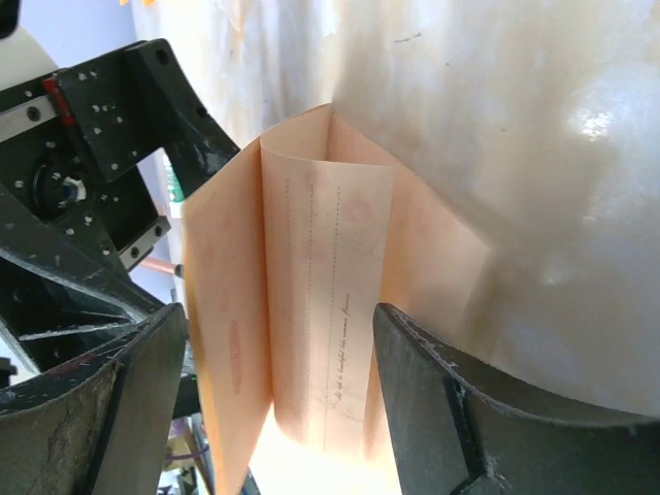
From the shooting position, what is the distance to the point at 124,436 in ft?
0.288

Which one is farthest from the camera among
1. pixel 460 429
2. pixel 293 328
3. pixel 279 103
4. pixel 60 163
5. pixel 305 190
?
pixel 279 103

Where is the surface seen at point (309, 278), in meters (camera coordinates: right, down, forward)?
(-0.007, 0.011, 0.151)

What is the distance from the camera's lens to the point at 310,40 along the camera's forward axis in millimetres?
191

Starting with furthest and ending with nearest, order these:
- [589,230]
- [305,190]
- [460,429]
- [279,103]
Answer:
[279,103] → [305,190] → [589,230] → [460,429]

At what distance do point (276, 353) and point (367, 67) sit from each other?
0.113 metres

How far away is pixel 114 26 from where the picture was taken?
0.740 m

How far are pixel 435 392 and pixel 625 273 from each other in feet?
0.147

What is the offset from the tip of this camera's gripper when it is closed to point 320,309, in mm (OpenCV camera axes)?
(13, 0, 7)

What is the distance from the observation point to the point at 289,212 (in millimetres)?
146

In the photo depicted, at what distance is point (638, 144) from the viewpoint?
0.088 metres

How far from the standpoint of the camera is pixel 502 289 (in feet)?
0.403

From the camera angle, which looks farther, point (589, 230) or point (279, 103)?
point (279, 103)

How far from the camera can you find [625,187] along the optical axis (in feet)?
0.298

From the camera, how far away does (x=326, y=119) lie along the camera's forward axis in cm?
18.3

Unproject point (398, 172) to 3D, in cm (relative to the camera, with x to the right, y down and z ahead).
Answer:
(2.2, -2.5, 15.2)

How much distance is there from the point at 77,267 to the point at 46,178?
0.218 ft

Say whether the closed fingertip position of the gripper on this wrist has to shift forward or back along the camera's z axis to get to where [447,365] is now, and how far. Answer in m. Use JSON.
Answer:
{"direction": "back", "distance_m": 0.053}

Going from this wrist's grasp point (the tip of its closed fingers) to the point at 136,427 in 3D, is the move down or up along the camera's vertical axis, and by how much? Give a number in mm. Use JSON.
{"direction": "down", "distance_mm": 19}

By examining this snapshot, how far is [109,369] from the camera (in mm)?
85

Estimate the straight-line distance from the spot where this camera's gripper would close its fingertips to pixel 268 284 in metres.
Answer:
0.021

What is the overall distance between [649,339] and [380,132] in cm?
9.9

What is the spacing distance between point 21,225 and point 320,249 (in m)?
0.100

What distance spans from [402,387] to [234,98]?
0.245 meters

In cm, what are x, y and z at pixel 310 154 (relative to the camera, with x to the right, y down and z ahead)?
(-0.8, -3.7, 17.7)

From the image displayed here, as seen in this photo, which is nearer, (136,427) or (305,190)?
(136,427)

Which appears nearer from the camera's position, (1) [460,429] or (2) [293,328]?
(1) [460,429]
